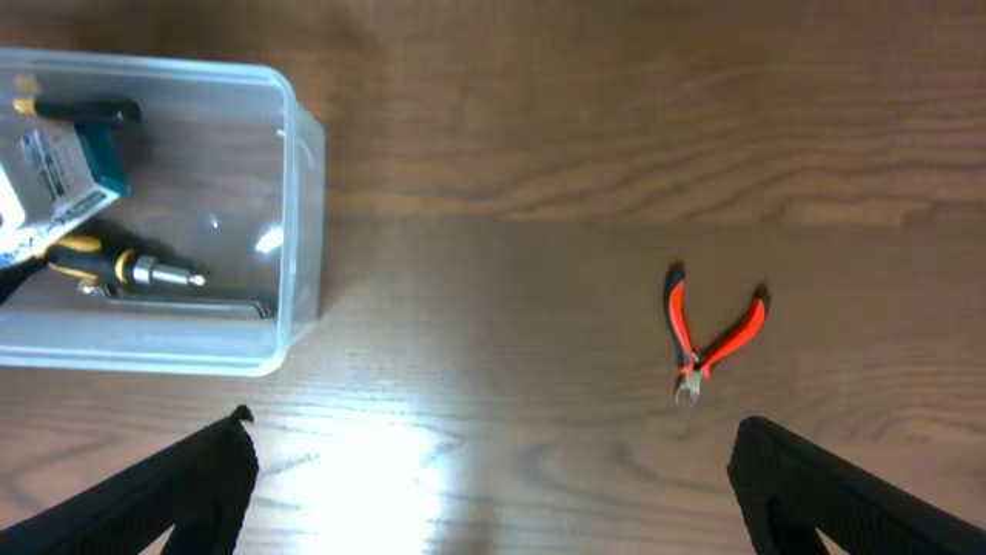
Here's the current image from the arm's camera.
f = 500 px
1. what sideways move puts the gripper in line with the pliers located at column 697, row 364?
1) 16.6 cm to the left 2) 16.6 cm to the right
2) 16.6 cm to the right
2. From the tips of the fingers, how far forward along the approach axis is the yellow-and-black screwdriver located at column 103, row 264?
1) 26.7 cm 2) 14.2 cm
1) 26.7 cm
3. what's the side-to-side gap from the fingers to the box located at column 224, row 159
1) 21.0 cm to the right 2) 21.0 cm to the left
2) 21.0 cm to the left
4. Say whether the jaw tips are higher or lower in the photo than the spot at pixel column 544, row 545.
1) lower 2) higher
2) higher
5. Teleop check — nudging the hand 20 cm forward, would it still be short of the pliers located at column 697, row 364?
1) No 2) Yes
2) Yes
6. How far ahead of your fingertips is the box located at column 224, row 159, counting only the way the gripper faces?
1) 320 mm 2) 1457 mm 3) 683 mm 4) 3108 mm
1) 320 mm
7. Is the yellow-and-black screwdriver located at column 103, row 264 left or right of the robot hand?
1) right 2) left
2) left
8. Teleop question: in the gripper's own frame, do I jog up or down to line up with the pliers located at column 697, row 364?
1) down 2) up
1) down
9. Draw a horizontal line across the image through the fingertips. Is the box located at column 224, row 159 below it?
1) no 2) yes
1) no
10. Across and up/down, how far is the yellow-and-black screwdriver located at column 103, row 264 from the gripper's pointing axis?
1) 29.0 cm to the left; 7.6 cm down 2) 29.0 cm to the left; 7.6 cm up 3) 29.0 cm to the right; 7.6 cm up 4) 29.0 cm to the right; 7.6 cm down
1) 29.0 cm to the left; 7.6 cm down
